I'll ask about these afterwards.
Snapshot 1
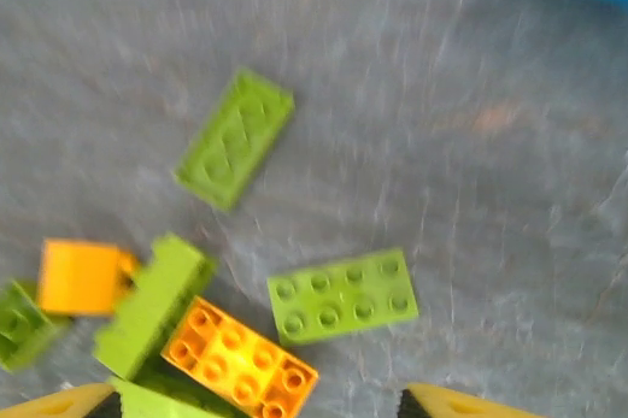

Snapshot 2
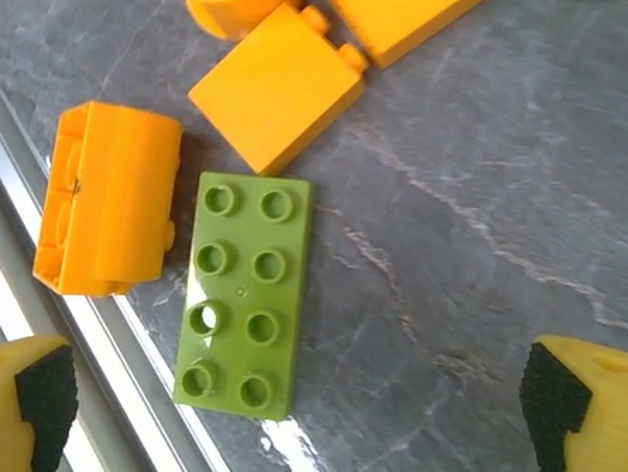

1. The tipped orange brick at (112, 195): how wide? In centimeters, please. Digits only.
3.5
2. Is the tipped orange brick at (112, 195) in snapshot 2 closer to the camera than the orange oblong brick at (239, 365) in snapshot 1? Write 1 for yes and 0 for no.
1
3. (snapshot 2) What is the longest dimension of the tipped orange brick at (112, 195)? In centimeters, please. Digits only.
4.8
